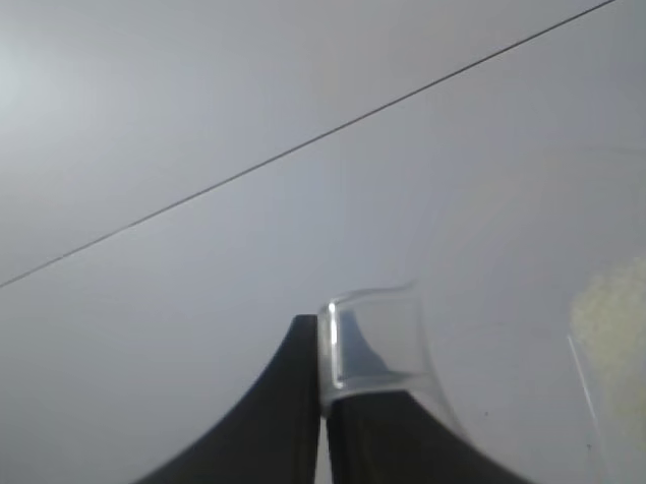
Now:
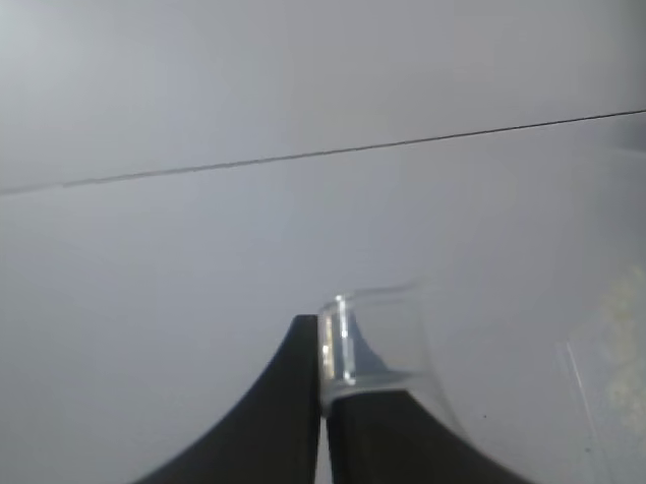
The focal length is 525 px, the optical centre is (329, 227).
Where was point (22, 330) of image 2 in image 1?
[123, 375]
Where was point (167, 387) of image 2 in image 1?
hidden
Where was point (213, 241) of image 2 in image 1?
[272, 240]
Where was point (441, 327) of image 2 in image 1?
[532, 262]
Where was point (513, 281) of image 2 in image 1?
[599, 190]
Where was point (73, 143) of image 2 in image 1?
[115, 185]
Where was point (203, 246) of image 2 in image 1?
[265, 248]
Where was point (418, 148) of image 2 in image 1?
[454, 81]
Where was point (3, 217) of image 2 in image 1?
[74, 274]
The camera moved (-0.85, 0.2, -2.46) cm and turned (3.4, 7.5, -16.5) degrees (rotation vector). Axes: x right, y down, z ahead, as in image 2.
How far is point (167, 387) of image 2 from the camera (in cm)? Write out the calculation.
Match in image 1: hidden, so can't triangulate
Depth by eye: about 42.4 cm
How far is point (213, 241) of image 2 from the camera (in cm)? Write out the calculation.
Match in image 1: (272, 240)
Lens distortion: small
Corrected for the turn = (272, 240) rotated by (-3.4, -7.5, 16.5) degrees = (196, 244)
Disparity in x = 196 - 213 = -17 px
Pixels from centre = 196 - 329 = -133 px
Depth = (focal length * move right - pixels from centre * move ahead) / disparity = (525 * (-0.85) - (-133) * (-2.46)) / (-17) = (-446.25 - 327.18) / (-17) = -773.43 / (-17) = 45.5 cm
